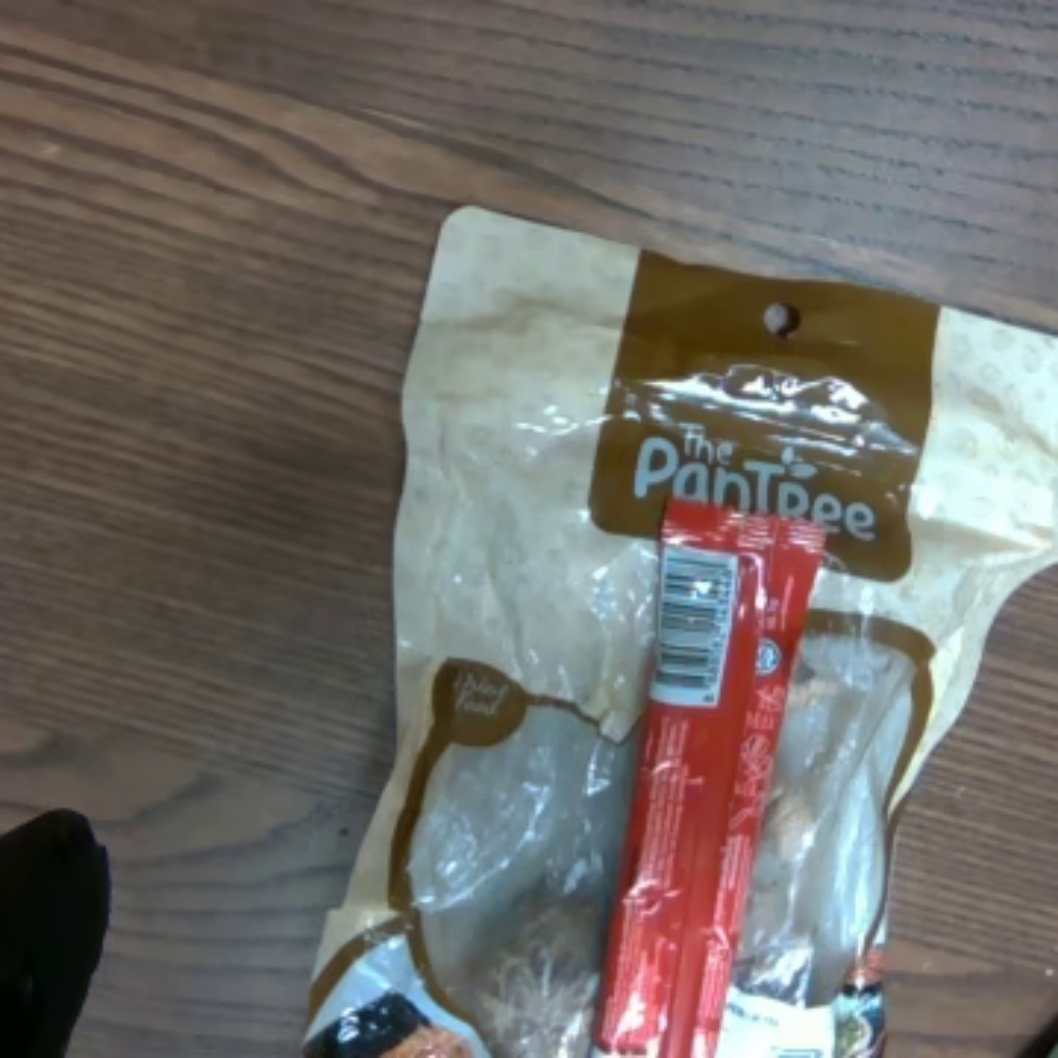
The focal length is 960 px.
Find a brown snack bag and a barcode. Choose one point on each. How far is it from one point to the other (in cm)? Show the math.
Brown snack bag: at (633, 377), depth ≈ 20.2 cm
Barcode: at (697, 571), depth ≈ 19.6 cm
Offset in the image plane ≈ 4.3 cm
Depth offset = 20.2 − 19.6 = 0.6 cm
Total distance = √(offset in the image plane² + depth offset²) = √(4.3² + 0.6²) = 4.3 cm
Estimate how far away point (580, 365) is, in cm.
20.2
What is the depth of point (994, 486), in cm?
21.0
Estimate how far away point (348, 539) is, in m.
0.228
